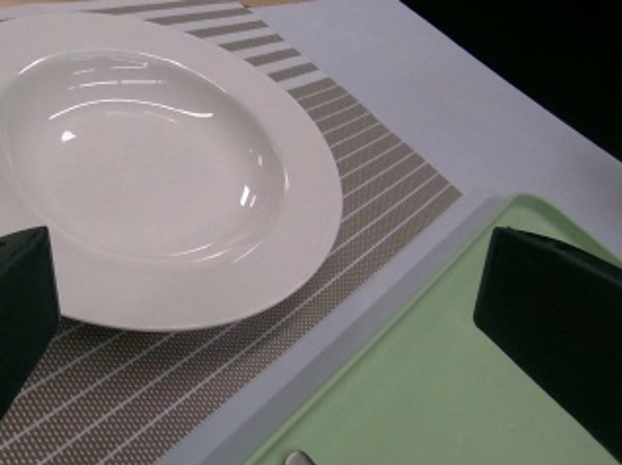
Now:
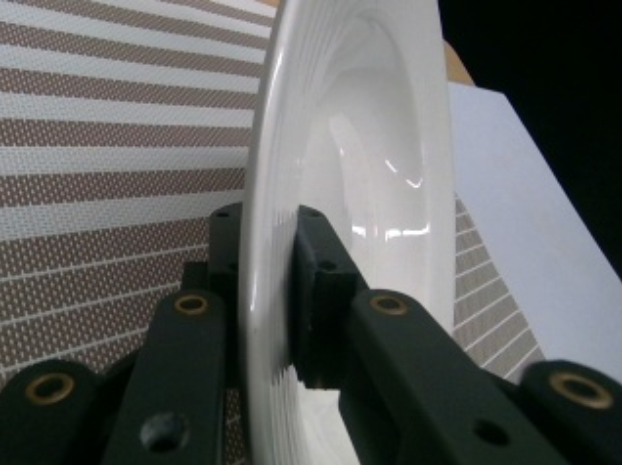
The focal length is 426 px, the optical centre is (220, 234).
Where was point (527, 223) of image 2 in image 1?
[423, 87]
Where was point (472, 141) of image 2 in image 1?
[353, 40]
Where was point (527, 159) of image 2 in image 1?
[420, 37]
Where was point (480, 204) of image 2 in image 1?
[366, 85]
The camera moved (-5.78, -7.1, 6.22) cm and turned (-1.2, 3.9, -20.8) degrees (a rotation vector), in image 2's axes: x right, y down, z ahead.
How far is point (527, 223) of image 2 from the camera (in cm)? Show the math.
In image 1: (423, 87)
Lens distortion: small
Without the rotation = (423, 87) rotated by (1.2, -3.9, 20.8) degrees = (429, 157)
Disparity in x = 429 - 527 = -98 px
Pixels from centre = 429 - 220 = 209 px
Depth = (focal length × move right - pixels from centre × move ahead) / disparity = (426 × (-5.78) - 209 × 6.22) / (-98) = (-2462.28 - 1299.98) / (-98) = -3762.26 / (-98) = 38.4 cm
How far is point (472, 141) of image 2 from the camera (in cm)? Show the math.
In image 1: (353, 40)
Lens distortion: small
Without the rotation = (353, 40) rotated by (1.2, -3.9, 20.8) degrees = (384, 88)
Disparity in x = 384 - 472 = -88 px
Pixels from centre = 384 - 220 = 164 px
Depth = (focal length × move right - pixels from centre × move ahead) / disparity = (426 × (-5.78) - 164 × 6.22) / (-88) = (-2462.28 - 1020.08) / (-88) = -3482.36 / (-88) = 39.6 cm
